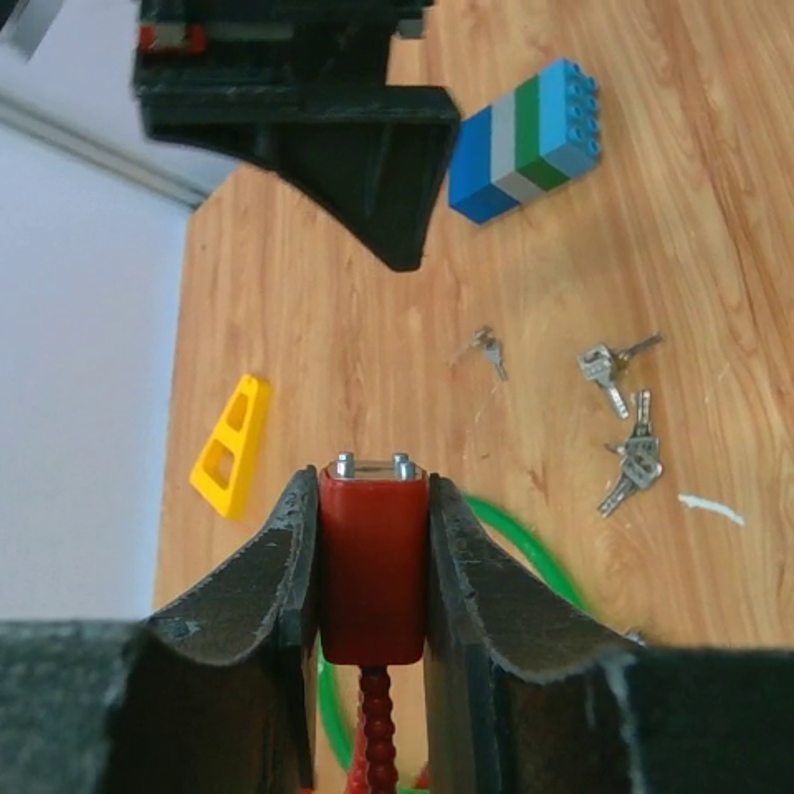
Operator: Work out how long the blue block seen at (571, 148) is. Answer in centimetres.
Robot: 6.8 centimetres.
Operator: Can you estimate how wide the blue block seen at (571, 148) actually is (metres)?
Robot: 0.034 metres.
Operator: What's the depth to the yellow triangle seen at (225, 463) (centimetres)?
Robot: 68.9 centimetres.
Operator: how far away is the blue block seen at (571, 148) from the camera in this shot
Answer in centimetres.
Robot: 42.1 centimetres.
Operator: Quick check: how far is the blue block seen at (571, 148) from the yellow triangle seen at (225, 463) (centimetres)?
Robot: 43.0 centimetres.
